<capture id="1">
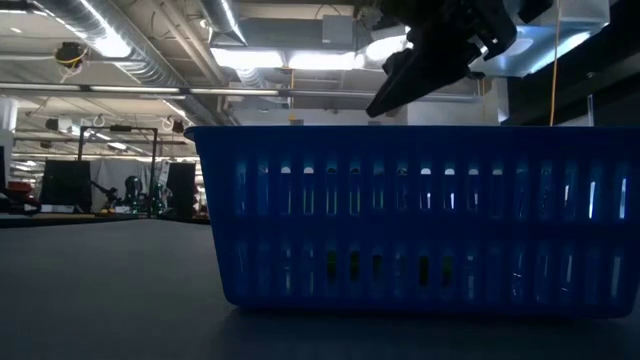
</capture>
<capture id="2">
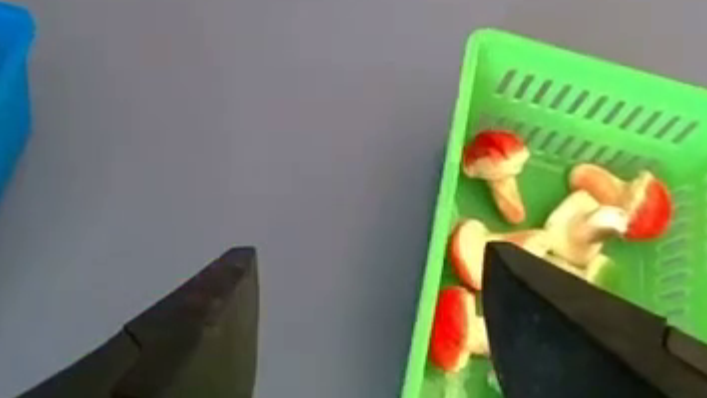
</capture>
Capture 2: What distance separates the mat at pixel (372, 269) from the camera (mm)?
252 millimetres
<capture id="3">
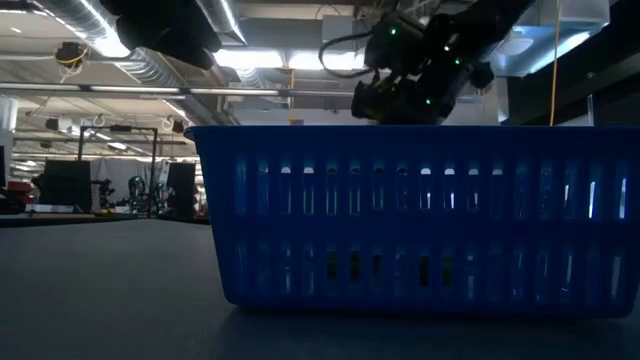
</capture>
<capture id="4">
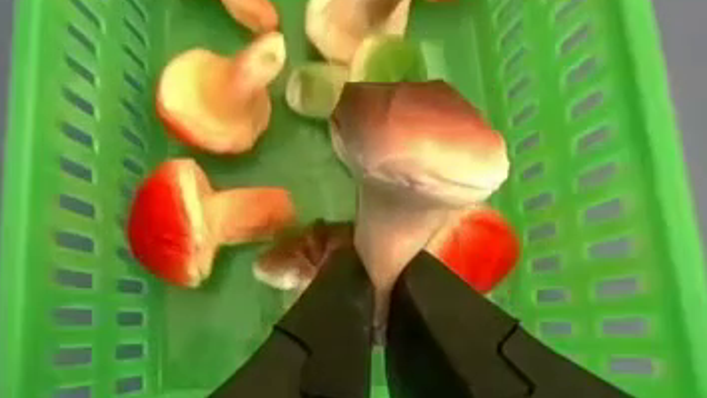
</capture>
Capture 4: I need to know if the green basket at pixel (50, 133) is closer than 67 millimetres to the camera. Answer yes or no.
No
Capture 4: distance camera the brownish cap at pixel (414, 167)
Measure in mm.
82 millimetres
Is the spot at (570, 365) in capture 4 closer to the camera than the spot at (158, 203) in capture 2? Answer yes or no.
Yes
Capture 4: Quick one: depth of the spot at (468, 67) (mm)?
170 millimetres
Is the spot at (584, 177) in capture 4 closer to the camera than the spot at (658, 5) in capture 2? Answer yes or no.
Yes
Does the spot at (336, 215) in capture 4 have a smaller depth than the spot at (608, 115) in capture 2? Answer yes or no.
Yes
